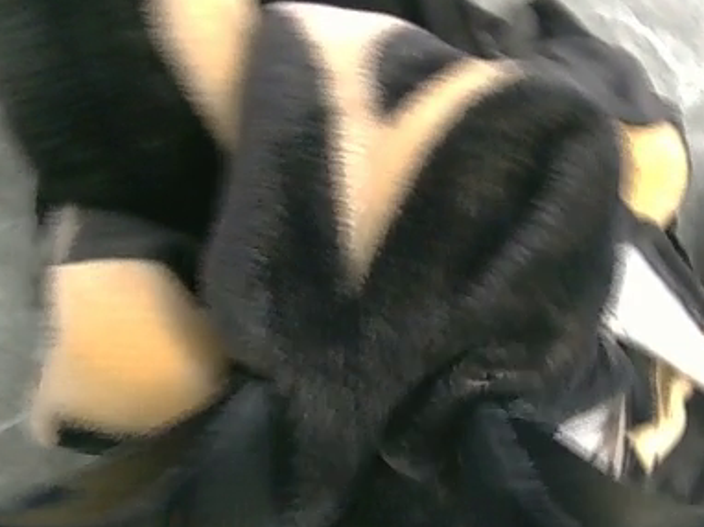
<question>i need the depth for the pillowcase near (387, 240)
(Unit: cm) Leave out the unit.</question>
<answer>12.9</answer>
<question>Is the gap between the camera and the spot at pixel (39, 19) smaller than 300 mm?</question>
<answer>Yes</answer>
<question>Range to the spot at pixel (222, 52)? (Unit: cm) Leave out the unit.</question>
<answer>15.3</answer>
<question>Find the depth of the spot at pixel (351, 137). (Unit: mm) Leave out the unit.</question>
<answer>132</answer>
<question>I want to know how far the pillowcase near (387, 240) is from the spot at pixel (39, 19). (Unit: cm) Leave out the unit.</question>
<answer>9.1</answer>
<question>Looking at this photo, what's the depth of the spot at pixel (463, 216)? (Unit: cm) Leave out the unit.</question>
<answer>12.8</answer>
